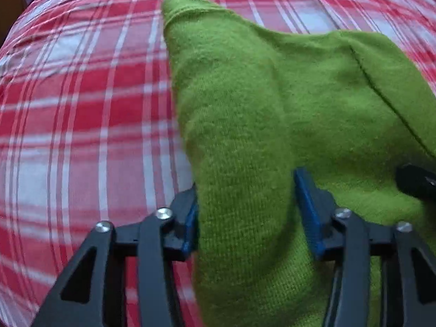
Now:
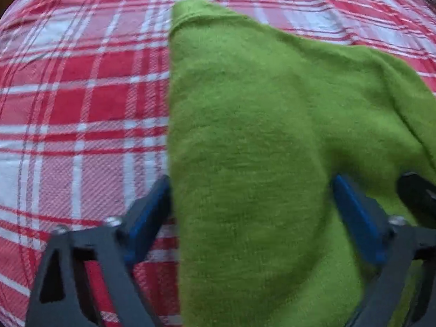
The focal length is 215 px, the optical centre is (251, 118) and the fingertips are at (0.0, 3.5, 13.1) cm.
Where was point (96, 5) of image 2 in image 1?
[104, 19]
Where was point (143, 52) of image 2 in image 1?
[153, 63]
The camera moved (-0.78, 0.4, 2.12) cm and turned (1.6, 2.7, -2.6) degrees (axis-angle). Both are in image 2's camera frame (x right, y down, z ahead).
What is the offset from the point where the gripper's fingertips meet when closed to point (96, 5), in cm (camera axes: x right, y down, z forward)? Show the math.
Match in image 1: (104, 19)
Lens distortion: too large to triangulate
Depth ≈ 17.9 cm
Right of the camera ≈ -18.4 cm
Down from the camera ≈ -13.4 cm
Offset = (right, down, depth) - fingertips = (-18.4, -13.4, 17.9) - (0.0, 3.5, 13.1) = (-18.4, -16.9, 4.8) cm
Between the fingers? no
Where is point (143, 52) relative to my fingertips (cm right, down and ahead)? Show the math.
Match in image 1: (153, 63)
Lens distortion: too large to triangulate
Depth ≈ 16.1 cm
Right of the camera ≈ -9.2 cm
Down from the camera ≈ -5.6 cm
Offset = (right, down, depth) - fingertips = (-9.2, -5.6, 16.1) - (0.0, 3.5, 13.1) = (-9.2, -9.1, 3.0) cm
Between the fingers? no
